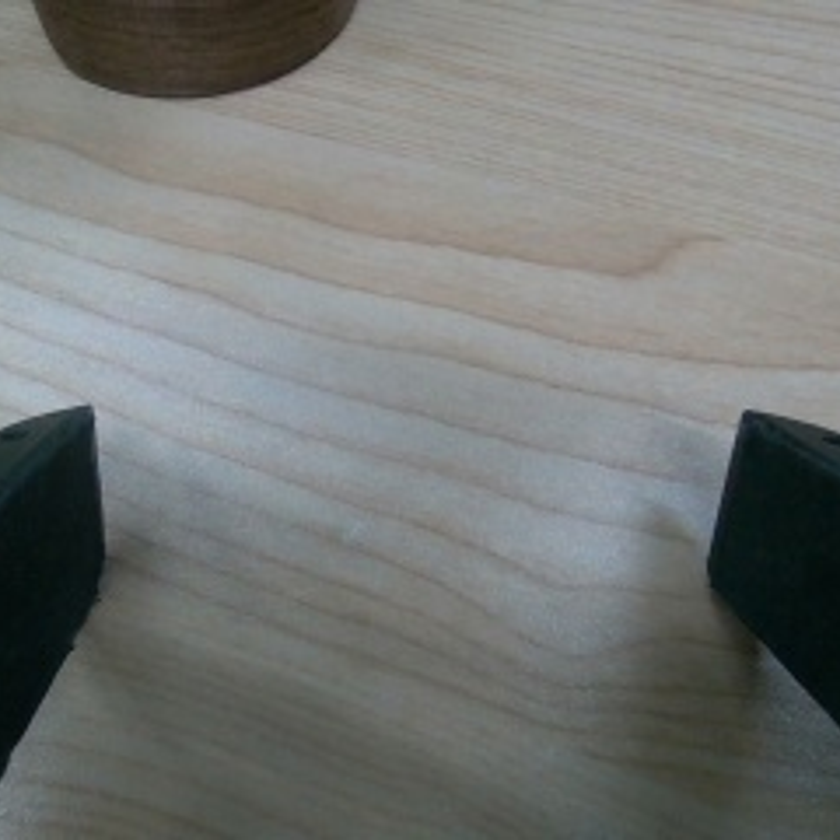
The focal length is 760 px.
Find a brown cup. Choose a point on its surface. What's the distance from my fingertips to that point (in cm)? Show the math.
Where the fingertips would meet: at (390, 478), depth ≈ 11.2 cm
Brown cup: at (155, 47), depth ≈ 13.2 cm
Forward = object depth - fingertip depth = 13.2 - 11.2 = 2.0 cm
Right of the fingertips ≈ -3.9 cm
Down from the fingertips ≈ -7.4 cm
Straight-line distance = sqrt(forward^2 + right^2 + down^2) = sqrt(2.0^2 + (-3.9)^2 + (-7.4)^2) = 8.6 cm
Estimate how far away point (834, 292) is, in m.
0.121
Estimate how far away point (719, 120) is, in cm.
13.9
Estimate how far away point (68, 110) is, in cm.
14.2
